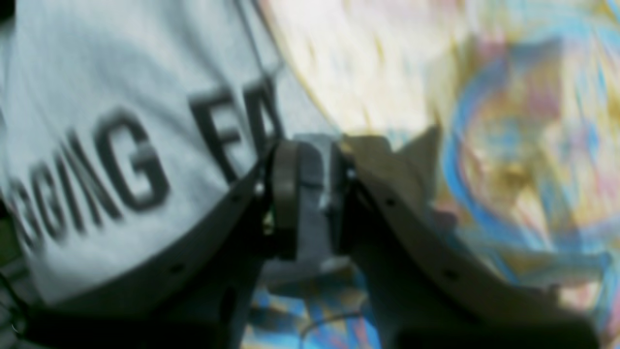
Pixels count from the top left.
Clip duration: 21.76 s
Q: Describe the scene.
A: A blurry close-up shows dark gripper fingers reaching in from the bottom edge. On the left is grey fabric with dark capital letters, and on the right is a pale surface with a colourful pattern that includes blue curves. A shadow falls across the patterned area.
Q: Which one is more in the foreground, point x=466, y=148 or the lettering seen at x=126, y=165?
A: Of the lettering seen at x=126, y=165 and point x=466, y=148, the one nearer the lens is point x=466, y=148.
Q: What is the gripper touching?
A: The gripper's dark fingers appear to be touching a piece of grey fabric with dark printing on it.
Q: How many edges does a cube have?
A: Twelve edges
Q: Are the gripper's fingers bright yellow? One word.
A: Black
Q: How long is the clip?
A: The clip lasts 21.76 s.
